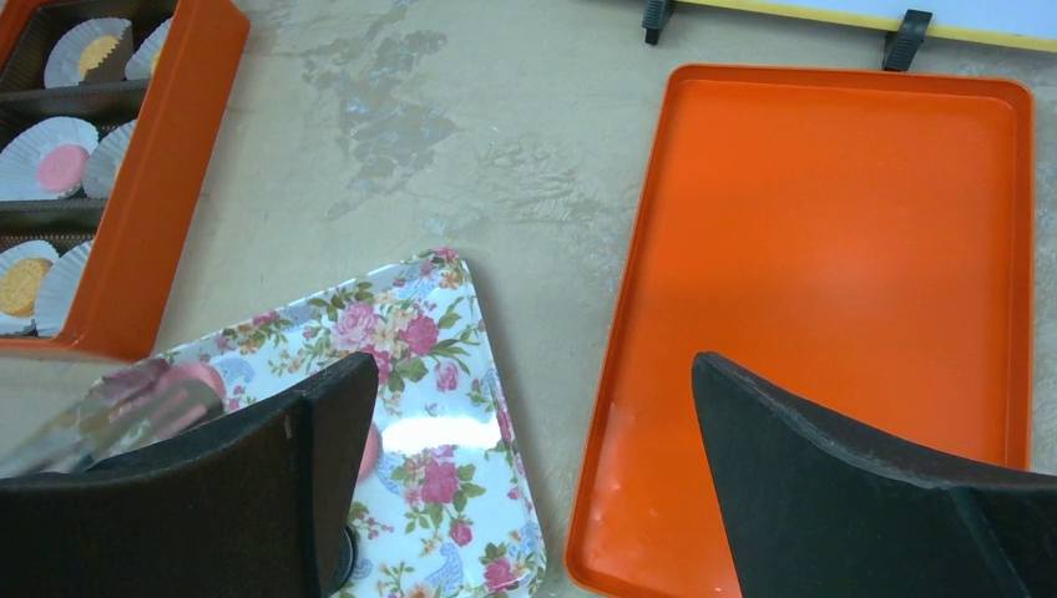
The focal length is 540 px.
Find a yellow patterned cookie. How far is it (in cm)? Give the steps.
Position in the image: (24, 277)
Edges: (9, 315), (31, 258)
Apparent size = sqrt((31 - 9)**2 + (315 - 258)**2) = 61 px
Actual size ~ 4.7 cm
Depth = focal length * actual size / apparent size = 540 * 4.7 / 61 = 41.6 cm
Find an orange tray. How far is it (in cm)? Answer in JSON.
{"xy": [830, 258], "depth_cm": 30.5}
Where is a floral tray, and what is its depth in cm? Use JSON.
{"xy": [441, 516], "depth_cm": 30.8}
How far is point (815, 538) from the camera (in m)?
0.084
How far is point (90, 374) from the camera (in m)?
0.398
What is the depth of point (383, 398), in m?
0.337
